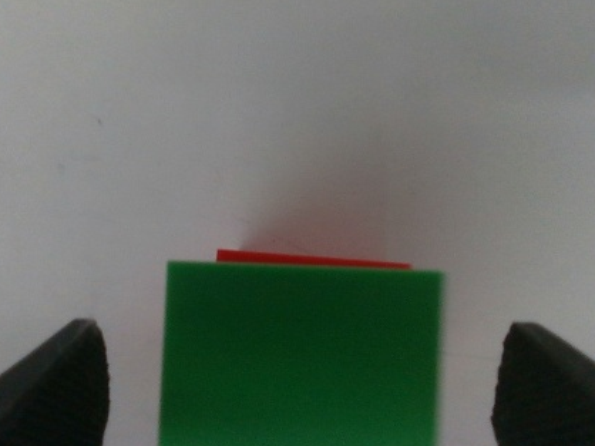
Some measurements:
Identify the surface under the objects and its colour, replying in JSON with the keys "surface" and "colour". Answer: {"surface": "plain, smooth surface", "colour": "light grey"}
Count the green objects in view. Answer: There is one green object.
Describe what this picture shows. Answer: A green block sits in front of a mostly hidden red object on a pale surface, with a dark gripper finger at each lower side of the view.
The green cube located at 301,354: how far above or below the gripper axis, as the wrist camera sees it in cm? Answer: up 0.4 cm
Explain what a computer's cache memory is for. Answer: Cache memory keeps frequently used data close to the processor so that it can be accessed quickly.
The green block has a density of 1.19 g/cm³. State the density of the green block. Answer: The green block's density is 1.19 g/cm³.
